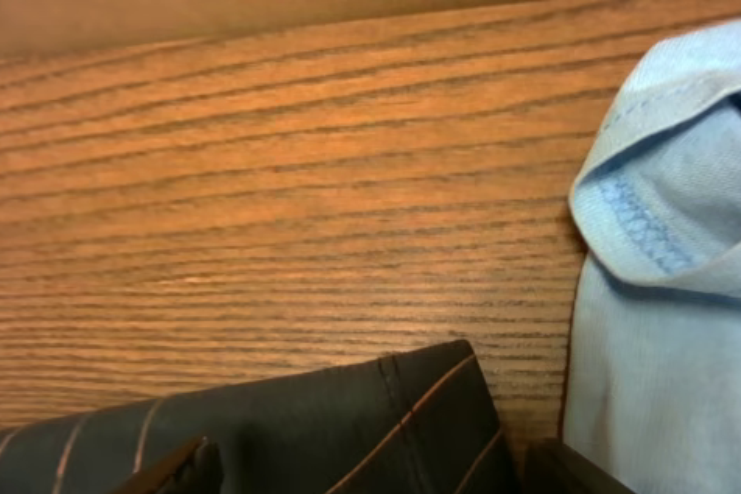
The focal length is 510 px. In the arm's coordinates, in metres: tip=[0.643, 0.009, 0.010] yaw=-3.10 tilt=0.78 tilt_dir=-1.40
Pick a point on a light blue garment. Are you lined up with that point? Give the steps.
Light blue garment: at (719, 412)
Spot straight below the gripper: (375, 463)
Offset right in the image: about 0.061 m
Offset up in the image: about 0.008 m
Image right, in the arm's axes = (cos(yaw), sin(yaw)) = (cos(-3.10), sin(-3.10)) = (-0.999, -0.042)
Image up, in the arm's axes = (-sin(yaw), cos(yaw)) = (0.042, -0.999)
Move = offset right * image right + offset up * image up = 0.061 * (-0.999, -0.042) + 0.008 * (0.042, -0.999) = (-0.061, -0.011) m
New position = tip + move = (0.643, 0.009) + (-0.061, -0.011) = (0.582, -0.002) m
Distance to move = sqrt((-0.061)^2 + (-0.011)^2) = 0.062 m
Lined up (within 0.02 m)? 0.062 >= 0.02, so no
